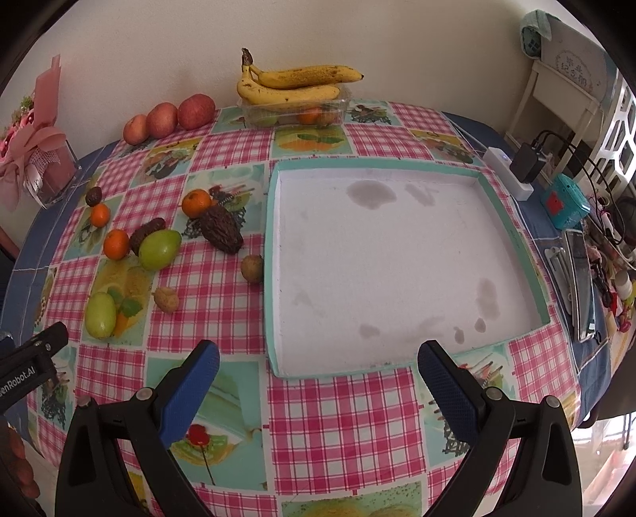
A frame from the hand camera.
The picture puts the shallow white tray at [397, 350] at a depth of 19.3 cm.
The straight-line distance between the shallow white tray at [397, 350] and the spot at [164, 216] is 30.8 cm.
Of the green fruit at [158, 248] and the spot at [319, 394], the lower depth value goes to the spot at [319, 394].
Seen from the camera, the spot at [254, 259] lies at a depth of 20.8 cm.
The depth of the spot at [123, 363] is 17.5 cm.
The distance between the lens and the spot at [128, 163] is 32.5 cm.
